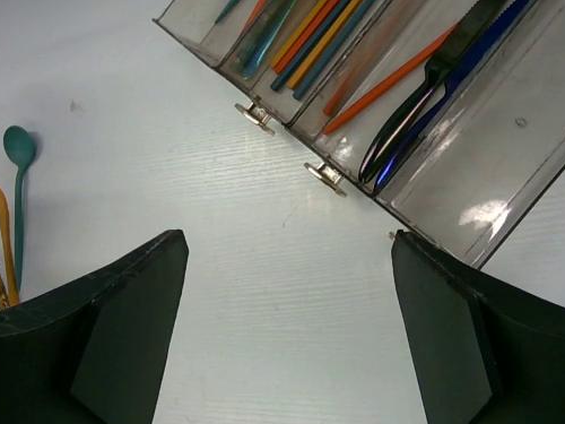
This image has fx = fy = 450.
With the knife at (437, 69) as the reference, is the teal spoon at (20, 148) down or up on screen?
Down
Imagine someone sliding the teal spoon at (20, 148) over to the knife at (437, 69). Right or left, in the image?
Right
